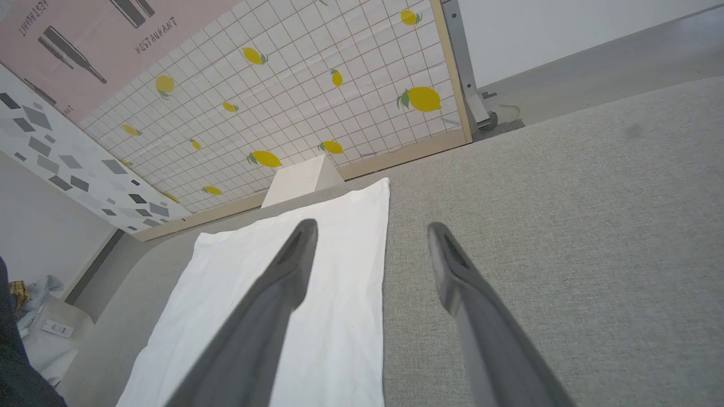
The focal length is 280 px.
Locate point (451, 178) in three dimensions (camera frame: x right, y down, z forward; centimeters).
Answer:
(10.4, -2.7, 32.1)

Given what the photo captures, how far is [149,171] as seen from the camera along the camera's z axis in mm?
1140

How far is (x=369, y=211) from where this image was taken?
1.115ft

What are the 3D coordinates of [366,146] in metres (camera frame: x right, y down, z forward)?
(0.015, -0.191, 0.944)

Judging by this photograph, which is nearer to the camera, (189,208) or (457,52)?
(457,52)

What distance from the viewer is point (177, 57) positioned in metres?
0.774

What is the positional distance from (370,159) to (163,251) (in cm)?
66.0

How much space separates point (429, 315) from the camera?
0.720 feet

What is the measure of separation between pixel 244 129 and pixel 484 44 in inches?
32.14

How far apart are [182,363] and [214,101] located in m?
0.804

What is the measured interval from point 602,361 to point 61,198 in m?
2.294

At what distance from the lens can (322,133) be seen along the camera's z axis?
3.032 ft

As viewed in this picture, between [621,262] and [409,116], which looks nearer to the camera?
[621,262]

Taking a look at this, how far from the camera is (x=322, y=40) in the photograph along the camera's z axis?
2.339 feet

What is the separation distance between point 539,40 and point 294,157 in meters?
0.868

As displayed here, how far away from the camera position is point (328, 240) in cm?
33.5

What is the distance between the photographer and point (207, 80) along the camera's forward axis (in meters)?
0.820

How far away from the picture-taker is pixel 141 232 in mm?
1517

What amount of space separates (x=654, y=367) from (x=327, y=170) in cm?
89.7

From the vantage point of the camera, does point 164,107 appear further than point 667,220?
Yes

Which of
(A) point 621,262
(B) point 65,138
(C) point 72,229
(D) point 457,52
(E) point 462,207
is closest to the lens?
(A) point 621,262

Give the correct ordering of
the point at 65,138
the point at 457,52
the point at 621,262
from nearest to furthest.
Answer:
the point at 621,262
the point at 457,52
the point at 65,138

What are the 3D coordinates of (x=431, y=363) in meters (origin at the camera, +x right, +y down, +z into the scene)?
(0.050, 0.114, 0.195)
